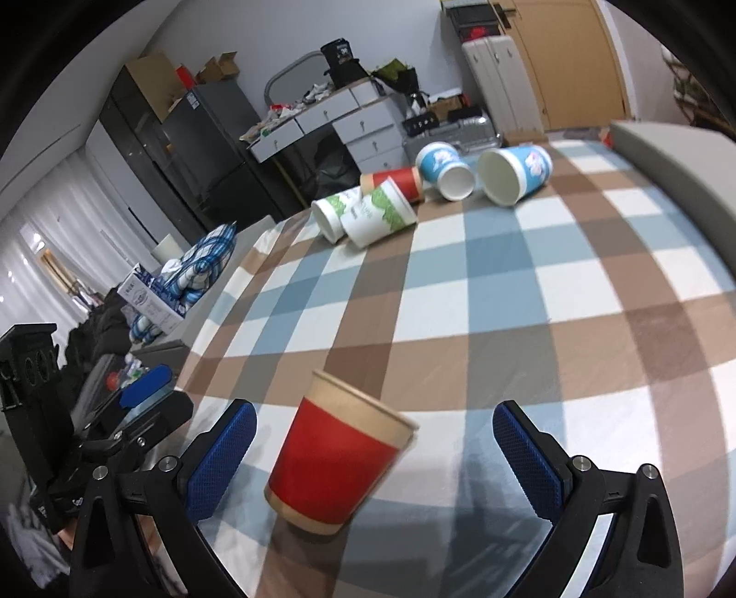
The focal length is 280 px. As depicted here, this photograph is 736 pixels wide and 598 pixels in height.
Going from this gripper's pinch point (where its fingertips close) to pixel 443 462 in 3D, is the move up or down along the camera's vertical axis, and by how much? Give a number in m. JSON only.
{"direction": "down", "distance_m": 0.047}

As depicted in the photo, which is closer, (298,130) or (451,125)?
(451,125)

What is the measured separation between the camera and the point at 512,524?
0.106 metres

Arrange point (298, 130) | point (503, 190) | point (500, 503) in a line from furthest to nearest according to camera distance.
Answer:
point (298, 130) → point (503, 190) → point (500, 503)

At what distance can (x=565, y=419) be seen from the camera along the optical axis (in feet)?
0.427

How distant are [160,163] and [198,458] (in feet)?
8.977

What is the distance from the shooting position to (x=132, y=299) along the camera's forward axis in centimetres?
33.1

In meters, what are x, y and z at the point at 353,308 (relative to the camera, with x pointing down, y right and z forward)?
(-0.011, -0.023, 0.283)

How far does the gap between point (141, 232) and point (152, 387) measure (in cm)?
313.5

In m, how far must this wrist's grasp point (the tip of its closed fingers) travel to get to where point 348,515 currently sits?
0.077

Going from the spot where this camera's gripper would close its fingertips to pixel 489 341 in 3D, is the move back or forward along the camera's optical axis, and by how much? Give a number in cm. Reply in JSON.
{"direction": "forward", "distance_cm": 6.1}

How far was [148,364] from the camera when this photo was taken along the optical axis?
0.507 m

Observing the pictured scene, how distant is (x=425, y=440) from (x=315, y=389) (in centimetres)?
7.8

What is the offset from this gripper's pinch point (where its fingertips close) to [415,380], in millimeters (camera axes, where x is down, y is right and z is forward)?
(6, 26, 68)

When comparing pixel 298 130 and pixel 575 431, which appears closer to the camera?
pixel 575 431

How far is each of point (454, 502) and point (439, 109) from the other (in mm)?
1524

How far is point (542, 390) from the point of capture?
149 millimetres

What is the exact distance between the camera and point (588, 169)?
10.59 inches

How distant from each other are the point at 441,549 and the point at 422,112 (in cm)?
155.3

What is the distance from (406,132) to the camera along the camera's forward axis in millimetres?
1150

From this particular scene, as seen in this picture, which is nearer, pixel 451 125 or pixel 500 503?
pixel 500 503

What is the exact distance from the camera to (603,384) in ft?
0.421

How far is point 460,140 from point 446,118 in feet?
0.484

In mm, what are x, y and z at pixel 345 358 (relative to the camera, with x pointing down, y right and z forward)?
(33, -26, 241)

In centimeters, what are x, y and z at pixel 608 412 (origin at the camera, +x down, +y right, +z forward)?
(5.4, 13.4, 11.7)

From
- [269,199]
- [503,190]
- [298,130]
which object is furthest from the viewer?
[269,199]

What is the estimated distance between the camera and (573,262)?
0.641ft
